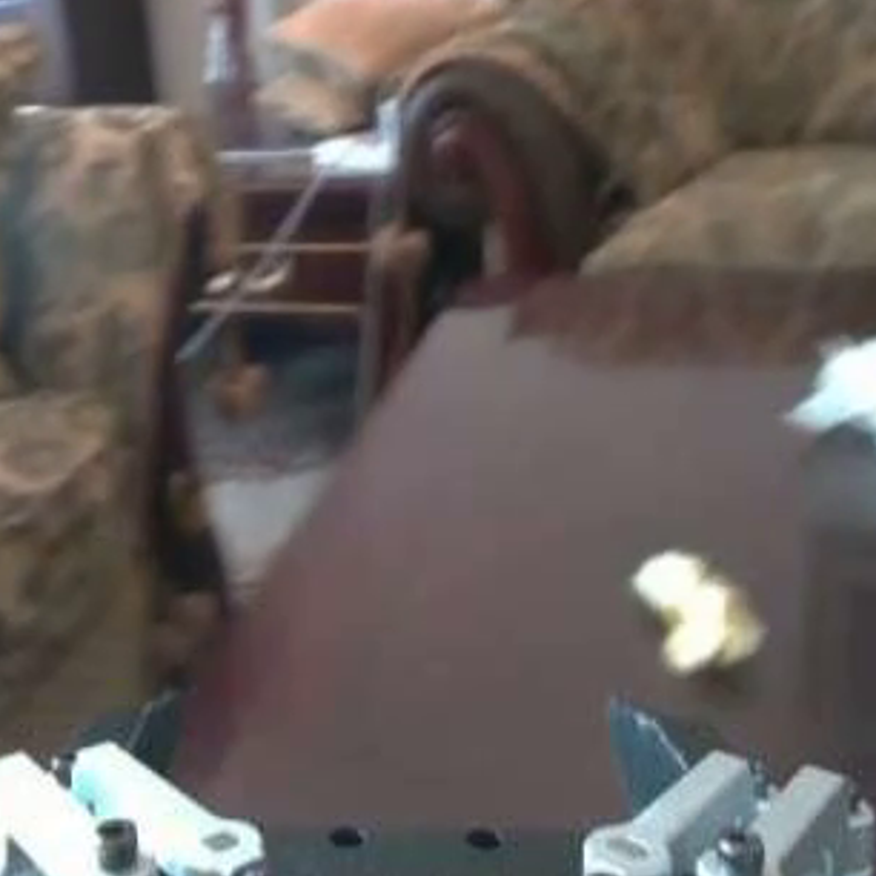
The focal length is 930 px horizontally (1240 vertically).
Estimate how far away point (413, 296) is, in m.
1.632
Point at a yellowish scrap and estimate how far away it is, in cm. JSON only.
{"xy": [694, 611], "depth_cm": 48.3}
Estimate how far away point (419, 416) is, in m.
0.764
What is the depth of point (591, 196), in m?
1.475
